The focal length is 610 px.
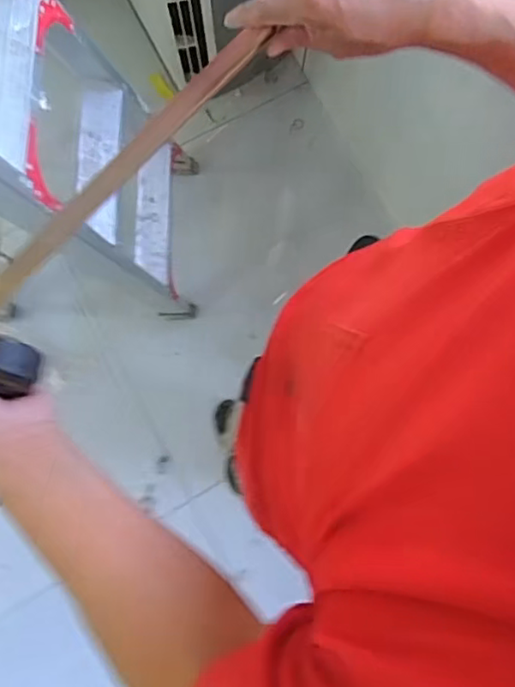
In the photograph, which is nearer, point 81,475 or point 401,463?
point 401,463

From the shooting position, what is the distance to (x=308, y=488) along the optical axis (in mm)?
272

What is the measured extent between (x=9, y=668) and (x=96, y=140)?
1149 mm

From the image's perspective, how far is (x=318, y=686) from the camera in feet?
0.709

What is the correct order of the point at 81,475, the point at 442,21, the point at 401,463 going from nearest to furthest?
the point at 401,463, the point at 442,21, the point at 81,475

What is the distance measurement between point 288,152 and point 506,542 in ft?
5.233

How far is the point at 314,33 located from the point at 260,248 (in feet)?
4.475

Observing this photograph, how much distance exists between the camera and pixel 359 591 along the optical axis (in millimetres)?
213

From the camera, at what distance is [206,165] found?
1591mm

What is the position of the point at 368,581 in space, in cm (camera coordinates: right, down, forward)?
(3.7, 7.3, 21.1)

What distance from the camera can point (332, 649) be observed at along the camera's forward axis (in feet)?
0.712

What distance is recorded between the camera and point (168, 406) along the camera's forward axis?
153.7 cm

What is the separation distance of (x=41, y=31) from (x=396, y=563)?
0.790m

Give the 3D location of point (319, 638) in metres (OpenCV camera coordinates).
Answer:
(0.022, 0.095, 0.226)

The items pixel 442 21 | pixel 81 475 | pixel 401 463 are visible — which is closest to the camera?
pixel 401 463

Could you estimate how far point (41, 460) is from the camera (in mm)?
487

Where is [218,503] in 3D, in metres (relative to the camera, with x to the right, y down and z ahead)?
(-0.083, 0.348, 1.523)

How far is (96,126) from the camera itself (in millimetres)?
1034

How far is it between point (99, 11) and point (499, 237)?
1.789 meters

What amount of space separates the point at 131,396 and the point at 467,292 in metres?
1.337

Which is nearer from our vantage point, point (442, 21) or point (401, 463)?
point (401, 463)

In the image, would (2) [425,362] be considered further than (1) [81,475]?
No

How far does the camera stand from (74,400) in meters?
1.509
